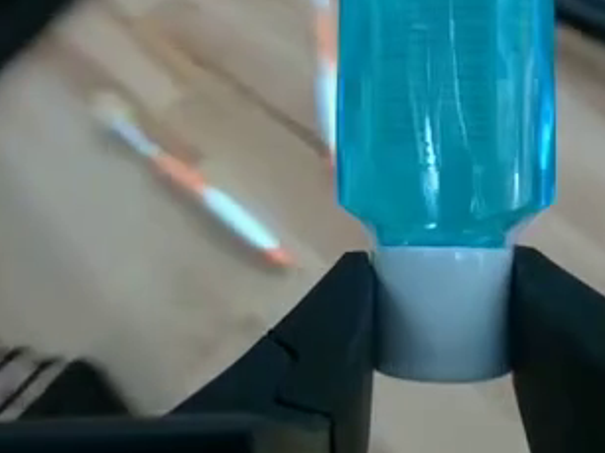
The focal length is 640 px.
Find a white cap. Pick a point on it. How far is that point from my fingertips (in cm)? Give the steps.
Where the fingertips would meet: at (450, 283), depth ≈ 10.9 cm
White cap: at (442, 282), depth ≈ 9.4 cm
Ahead = object depth - fingertip depth = 9.4 - 10.9 = -1.5 cm
Right of the fingertips ≈ -0.3 cm
Down from the fingertips ≈ -0.3 cm
Straight-line distance = sqrt(ahead^2 + right^2 + down^2) = sqrt((-1.5)^2 + (-0.3)^2 + (-0.3)^2) = 1.6 cm
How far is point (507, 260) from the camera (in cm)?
9.7
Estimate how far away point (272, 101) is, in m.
0.390
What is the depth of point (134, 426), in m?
0.036
